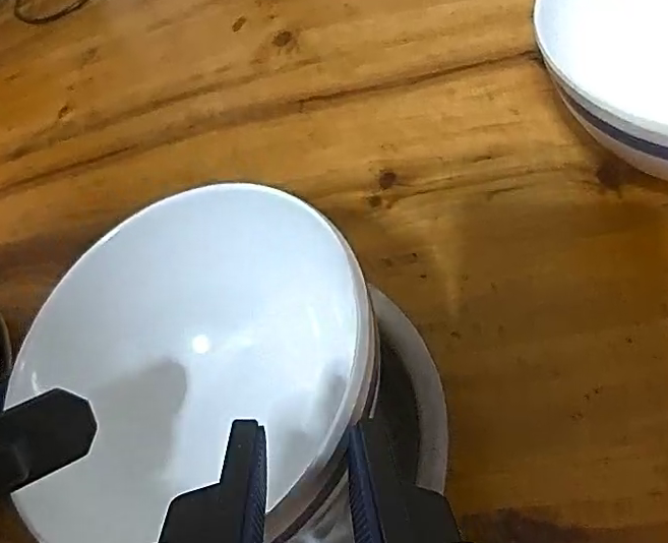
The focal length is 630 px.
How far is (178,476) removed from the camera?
172mm

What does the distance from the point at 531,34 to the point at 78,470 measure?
0.875ft

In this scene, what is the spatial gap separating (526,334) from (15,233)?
0.301 m

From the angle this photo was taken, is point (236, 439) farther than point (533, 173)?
No

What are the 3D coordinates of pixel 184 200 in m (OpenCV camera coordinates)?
(-0.043, -0.020, 0.175)

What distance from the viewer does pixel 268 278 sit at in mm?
171

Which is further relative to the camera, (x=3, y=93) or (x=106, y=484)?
(x=3, y=93)

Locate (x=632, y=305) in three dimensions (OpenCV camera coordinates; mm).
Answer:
(99, 11, 190)

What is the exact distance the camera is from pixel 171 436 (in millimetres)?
178

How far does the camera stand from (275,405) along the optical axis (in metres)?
0.166

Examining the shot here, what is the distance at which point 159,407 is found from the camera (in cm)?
18.1

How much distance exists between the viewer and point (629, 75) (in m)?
0.199

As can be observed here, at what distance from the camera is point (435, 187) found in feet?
0.813

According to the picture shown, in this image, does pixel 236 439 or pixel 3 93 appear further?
pixel 3 93

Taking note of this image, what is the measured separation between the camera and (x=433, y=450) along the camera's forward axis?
0.485ft

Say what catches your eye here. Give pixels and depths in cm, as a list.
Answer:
- steel bowl (407,401): 15.5 cm
- plain white bowl (188,340): 18.5 cm

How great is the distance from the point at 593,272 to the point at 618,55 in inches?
3.09
